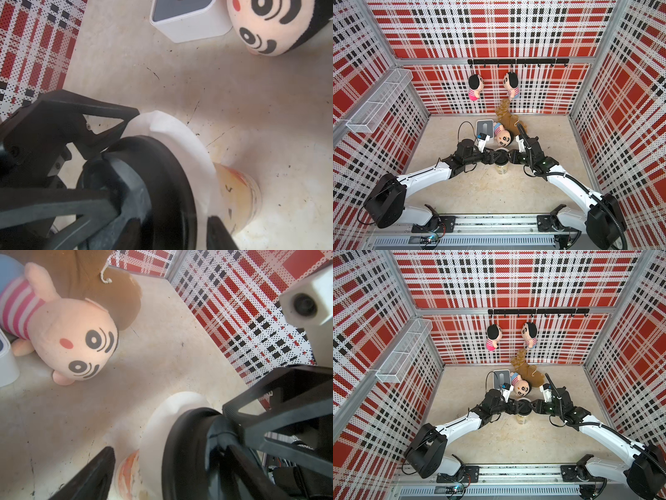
Question: What distance is the point at 63,247 from the camera at?
A. 24.4 centimetres B. 12.0 centimetres C. 8.4 centimetres D. 17.1 centimetres
Answer: B.

Question: What distance is the point at 322,239 from the camera at?
A. 20.0 centimetres B. 14.1 centimetres
Answer: A.

Question: What distance is the point at 82,71 from the camera at?
A. 124.1 centimetres B. 57.9 centimetres
Answer: B.

Question: What distance is the point at 219,58 from the camera at?
A. 31.0 centimetres B. 20.5 centimetres
Answer: A.

Question: What distance is the point at 269,142 from the camera at?
A. 24.5 centimetres B. 6.8 centimetres C. 3.6 centimetres D. 12.9 centimetres
Answer: A.

Question: What distance is the point at 44,119 from the camera at?
A. 16.6 centimetres B. 24.1 centimetres C. 34.8 centimetres D. 11.5 centimetres
Answer: A.

Question: In the actual world, the point at 44,119 is how far from the point at 322,239?
A. 27.2 centimetres B. 53.1 centimetres
Answer: A.

Question: Give me the range from the camera to the point at 292,72.
A. 55.1 centimetres B. 83.1 centimetres C. 36.5 centimetres D. 24.2 centimetres
Answer: D.

